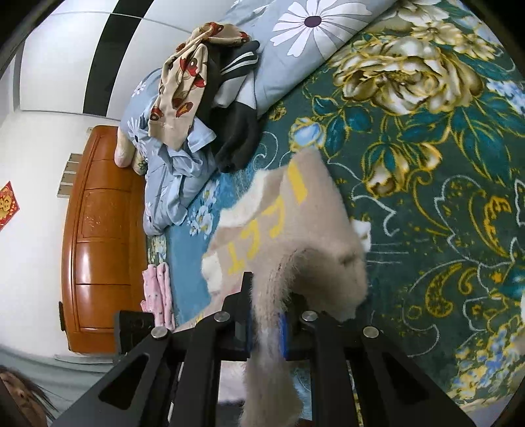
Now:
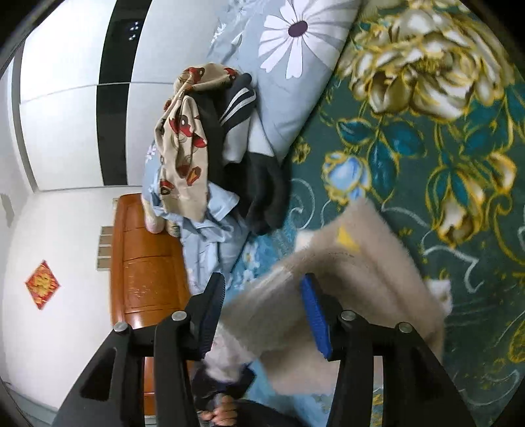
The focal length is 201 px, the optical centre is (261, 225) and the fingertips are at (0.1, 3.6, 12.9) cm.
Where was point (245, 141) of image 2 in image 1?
[236, 92]
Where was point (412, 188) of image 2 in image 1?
[354, 152]
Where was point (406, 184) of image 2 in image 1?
[350, 149]
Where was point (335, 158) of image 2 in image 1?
[303, 121]
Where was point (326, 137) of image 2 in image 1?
[301, 105]
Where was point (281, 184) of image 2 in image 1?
[254, 133]
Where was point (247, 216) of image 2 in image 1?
[217, 154]
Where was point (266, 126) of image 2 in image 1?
[257, 85]
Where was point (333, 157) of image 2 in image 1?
[302, 120]
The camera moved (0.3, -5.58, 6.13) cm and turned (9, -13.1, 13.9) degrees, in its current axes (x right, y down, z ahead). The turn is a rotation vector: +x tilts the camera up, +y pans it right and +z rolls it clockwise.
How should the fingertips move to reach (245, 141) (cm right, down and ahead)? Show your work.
Match in image 1: (236, 92)
Lens distortion: too large to triangulate
Estimated depth: about 31.3 cm
Right of the camera: about -2.7 cm
Down from the camera: about -14.0 cm
From the fingertips = (right, down, depth) - fingertips = (-2.7, -14.0, 31.3) - (0.1, 3.6, 12.9) = (-2.8, -17.6, 18.4) cm
Between the fingers? no
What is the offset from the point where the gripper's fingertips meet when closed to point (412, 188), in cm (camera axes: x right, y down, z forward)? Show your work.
Match in image 1: (354, 152)
Lens distortion: too large to triangulate
Estimated depth: about 14.7 cm
Right of the camera: about 14.1 cm
Down from the camera: about -3.5 cm
From the fingertips = (right, down, depth) - fingertips = (14.1, -3.5, 14.7) - (0.1, 3.6, 12.9) = (14.0, -7.1, 1.8) cm
Between the fingers? no
